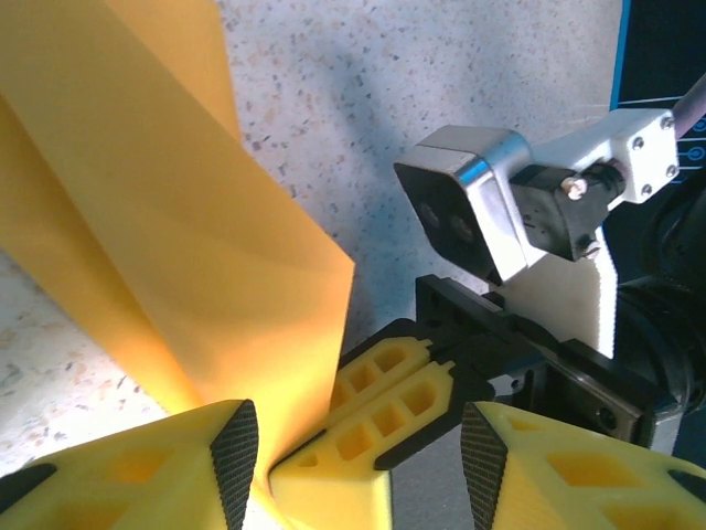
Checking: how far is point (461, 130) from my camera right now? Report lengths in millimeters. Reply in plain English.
From where the picture was taken, point (461, 130) is about 131 millimeters away.

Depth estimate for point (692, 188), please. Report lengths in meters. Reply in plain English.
Point (692, 188) is at a depth of 0.155 meters.

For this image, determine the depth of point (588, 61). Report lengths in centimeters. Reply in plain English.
The estimated depth of point (588, 61) from the camera is 42.8 centimeters.

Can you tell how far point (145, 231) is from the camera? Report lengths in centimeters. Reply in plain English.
Relative to the camera, point (145, 231) sits at a depth of 10.0 centimeters.

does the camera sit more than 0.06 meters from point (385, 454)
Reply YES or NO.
YES

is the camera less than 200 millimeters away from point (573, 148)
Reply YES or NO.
YES

